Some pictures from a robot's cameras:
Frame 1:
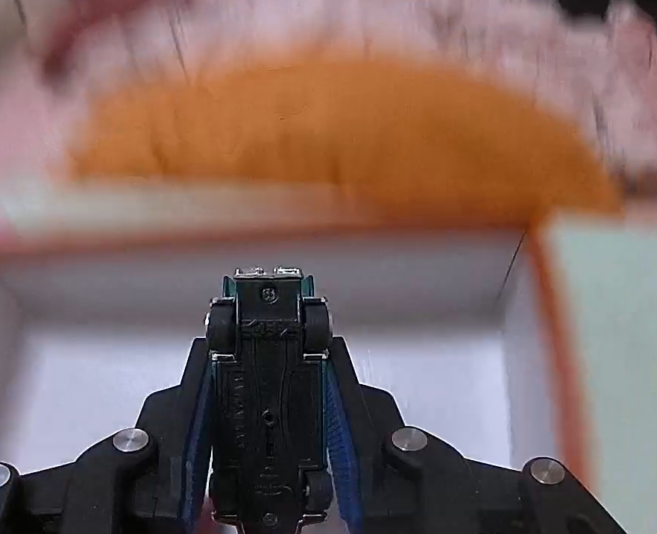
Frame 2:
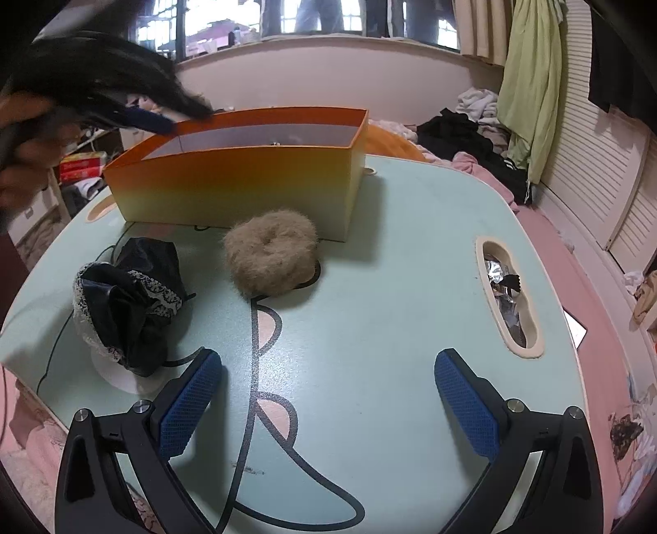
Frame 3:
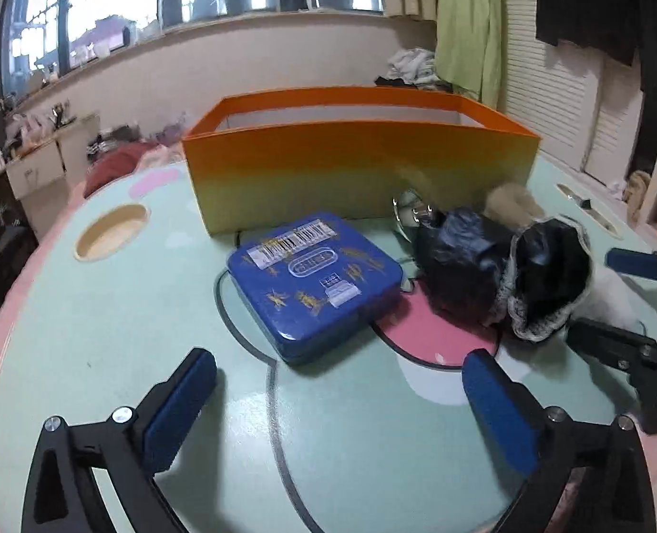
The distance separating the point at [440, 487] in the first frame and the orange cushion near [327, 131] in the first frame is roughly 20.3 cm.
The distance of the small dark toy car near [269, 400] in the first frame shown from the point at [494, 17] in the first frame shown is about 66.0 cm.
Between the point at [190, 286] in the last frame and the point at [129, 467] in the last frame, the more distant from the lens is the point at [190, 286] in the last frame.
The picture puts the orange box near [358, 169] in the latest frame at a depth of 16.2 cm.
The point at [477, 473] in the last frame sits 7.4 cm from the camera.
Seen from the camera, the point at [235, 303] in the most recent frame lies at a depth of 14.0 cm.
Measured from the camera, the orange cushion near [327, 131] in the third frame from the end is 23.9 cm away.
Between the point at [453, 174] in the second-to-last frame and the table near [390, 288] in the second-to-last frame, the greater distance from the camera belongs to the point at [453, 174] in the second-to-last frame.
